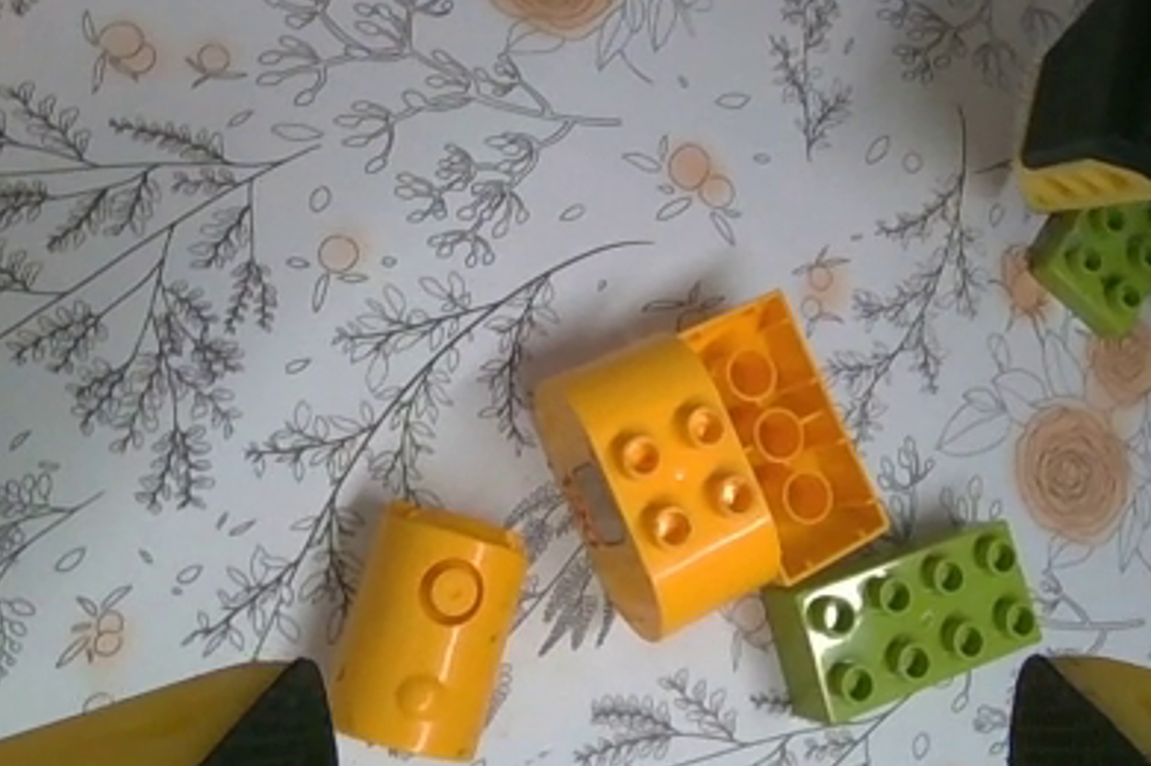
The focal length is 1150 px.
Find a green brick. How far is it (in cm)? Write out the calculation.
Pixel: (878, 631)
Edges: (780, 662), (1025, 589)
Size in pixels = sqrt((1025 - 780)^2 + (662 - 589)^2) = 256 px
Real size: about 6.6 cm
Depth = focal length * real size / size in pixels = 1150 * 6.6 / 256 = 29.6 cm
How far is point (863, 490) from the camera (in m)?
0.279
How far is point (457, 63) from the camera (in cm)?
29.0
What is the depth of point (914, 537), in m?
0.304
